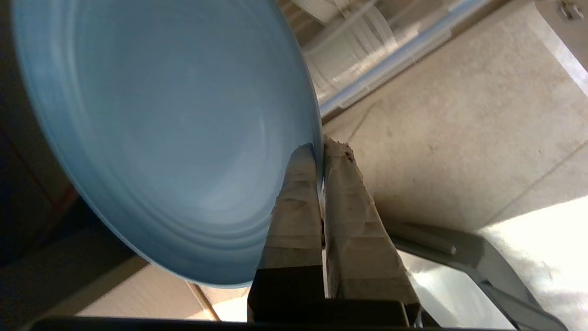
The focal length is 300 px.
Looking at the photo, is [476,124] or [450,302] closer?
[450,302]

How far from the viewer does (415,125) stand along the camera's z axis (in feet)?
1.995

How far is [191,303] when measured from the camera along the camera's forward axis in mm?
1122

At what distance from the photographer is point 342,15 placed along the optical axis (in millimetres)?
346

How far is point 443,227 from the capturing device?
654 millimetres

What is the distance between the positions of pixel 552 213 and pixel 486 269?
0.210m

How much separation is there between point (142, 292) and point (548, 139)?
1207mm

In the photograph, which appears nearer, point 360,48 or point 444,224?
point 360,48

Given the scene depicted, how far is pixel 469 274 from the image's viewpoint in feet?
1.409

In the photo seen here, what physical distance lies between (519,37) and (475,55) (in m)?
0.065

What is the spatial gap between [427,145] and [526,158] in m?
0.169

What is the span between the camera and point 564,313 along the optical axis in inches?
23.57

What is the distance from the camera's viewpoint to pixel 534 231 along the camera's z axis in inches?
22.50

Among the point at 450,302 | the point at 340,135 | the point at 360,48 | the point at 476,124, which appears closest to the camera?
the point at 360,48

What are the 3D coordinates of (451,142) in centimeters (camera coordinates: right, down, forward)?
(31.1, -5.1, 58.7)

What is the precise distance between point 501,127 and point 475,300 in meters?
0.310

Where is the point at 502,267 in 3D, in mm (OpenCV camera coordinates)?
(380, 180, 539)

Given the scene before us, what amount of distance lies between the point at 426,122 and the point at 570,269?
386 mm

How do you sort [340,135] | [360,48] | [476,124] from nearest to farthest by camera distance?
[360,48] < [476,124] < [340,135]

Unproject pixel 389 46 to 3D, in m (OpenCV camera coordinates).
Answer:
(0.107, -0.137, 0.334)

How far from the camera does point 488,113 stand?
54.1 centimetres

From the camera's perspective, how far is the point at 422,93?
22.95 inches

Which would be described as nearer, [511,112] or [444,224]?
[511,112]
